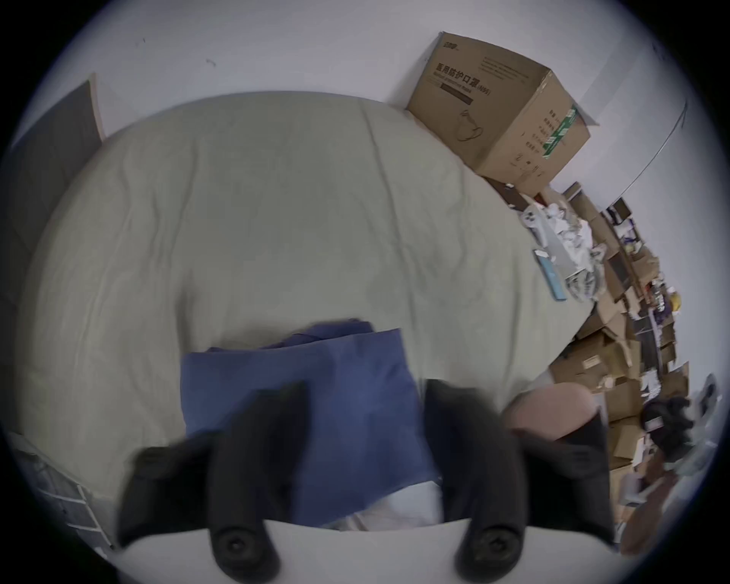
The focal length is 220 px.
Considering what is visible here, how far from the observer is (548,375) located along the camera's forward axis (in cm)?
29.7

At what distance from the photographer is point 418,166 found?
0.48 meters

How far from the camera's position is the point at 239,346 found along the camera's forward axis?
7.59 inches

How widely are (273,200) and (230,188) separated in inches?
3.45

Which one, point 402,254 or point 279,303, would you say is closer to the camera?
point 279,303

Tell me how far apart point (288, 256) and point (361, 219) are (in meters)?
0.13

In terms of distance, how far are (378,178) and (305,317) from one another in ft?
1.05

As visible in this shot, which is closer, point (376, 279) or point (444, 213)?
point (376, 279)

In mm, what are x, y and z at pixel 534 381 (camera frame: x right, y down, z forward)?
(293, 154, 279)

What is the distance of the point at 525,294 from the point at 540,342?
0.345 ft

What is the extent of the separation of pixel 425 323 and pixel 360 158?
377 millimetres

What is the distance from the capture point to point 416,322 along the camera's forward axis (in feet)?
0.87

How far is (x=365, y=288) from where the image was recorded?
0.27 meters

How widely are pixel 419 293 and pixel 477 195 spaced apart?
43.2cm

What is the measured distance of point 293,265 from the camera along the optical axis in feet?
0.83

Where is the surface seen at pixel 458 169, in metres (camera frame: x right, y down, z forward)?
(0.294, -0.392, 0.574)

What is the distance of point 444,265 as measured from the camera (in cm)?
32.8

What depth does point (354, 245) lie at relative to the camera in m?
0.29

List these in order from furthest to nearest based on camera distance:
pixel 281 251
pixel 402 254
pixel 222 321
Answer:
pixel 402 254 → pixel 281 251 → pixel 222 321

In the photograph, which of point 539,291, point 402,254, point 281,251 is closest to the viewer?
point 281,251

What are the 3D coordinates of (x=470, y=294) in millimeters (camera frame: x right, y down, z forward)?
(166, 3, 317)

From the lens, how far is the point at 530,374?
0.28 meters

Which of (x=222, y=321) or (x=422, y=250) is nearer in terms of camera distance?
(x=222, y=321)
